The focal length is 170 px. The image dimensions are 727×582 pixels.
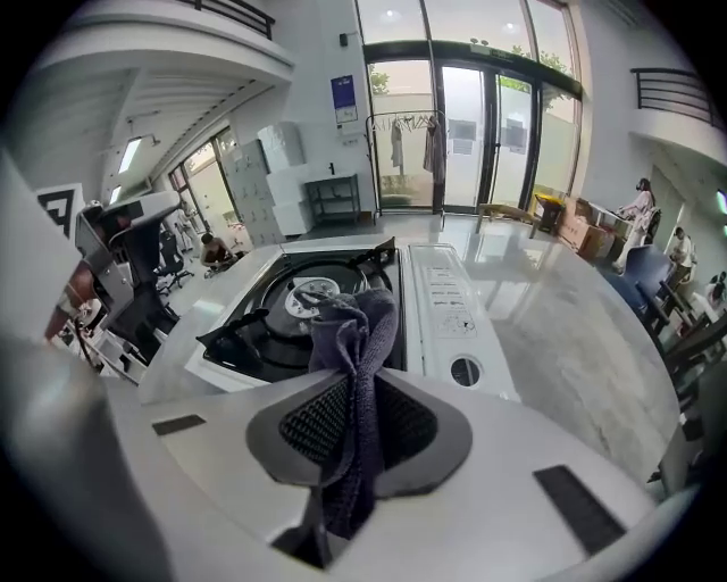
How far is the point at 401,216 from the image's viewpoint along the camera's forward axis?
2.560 meters

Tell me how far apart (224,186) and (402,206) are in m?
3.662

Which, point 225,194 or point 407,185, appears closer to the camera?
point 407,185

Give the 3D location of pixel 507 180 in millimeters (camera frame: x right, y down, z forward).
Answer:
(2179, -1615, 1928)

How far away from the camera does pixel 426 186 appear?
2.338 meters

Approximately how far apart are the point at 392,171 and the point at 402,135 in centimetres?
52.6

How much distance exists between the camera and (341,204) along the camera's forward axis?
2.516 metres

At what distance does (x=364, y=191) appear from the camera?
7.818 feet

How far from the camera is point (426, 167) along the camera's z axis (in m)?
2.061

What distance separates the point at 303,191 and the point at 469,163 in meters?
2.443

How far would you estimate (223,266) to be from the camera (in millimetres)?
2566

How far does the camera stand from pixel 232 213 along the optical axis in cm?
312.7

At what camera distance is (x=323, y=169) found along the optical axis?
2236mm

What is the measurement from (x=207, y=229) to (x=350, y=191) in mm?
3093

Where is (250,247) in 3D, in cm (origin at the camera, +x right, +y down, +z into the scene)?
(-219.6, -74.3, 292.4)

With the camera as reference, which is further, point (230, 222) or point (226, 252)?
point (230, 222)

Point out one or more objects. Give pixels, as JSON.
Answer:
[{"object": "cloth", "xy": [354, 337]}]
